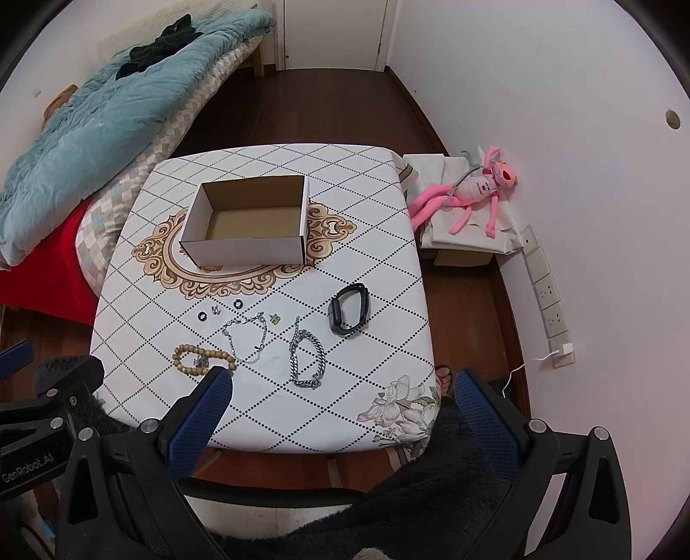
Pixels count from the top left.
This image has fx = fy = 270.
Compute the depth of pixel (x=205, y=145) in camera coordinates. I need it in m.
Close to 1.145 meters.
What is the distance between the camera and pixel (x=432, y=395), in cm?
Somewhere near 33.0 centimeters.
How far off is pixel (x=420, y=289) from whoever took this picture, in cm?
It's roughly 39.2 centimeters from the lens.
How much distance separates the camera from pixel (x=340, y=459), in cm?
It's 66.9 centimeters away.
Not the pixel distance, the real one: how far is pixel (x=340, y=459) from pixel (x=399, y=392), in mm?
I'd say 499 millimeters.
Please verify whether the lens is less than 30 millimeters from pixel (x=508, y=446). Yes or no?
no
